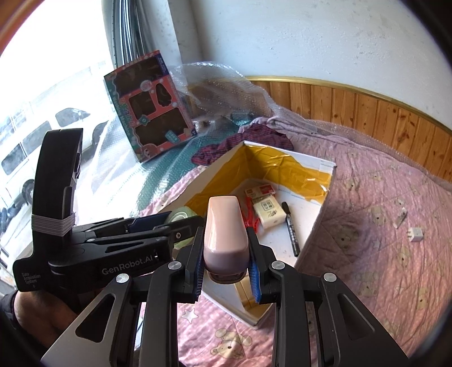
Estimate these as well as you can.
Is the width of the pink stapler at <226, 225> above 4 centimetres?
=> No
Estimate the camera's range to the pink stapler at <226, 225>. Roughly is fine. Use a full sentence.
=> The pink stapler at <226, 225> lies at roughly 9 centimetres from the camera.
what is distance between the toy carton at <149, 107> and the pink stapler at <226, 225>
Roughly is fine. Use a full sentence.
=> The toy carton at <149, 107> and the pink stapler at <226, 225> sit about 75 centimetres from each other.
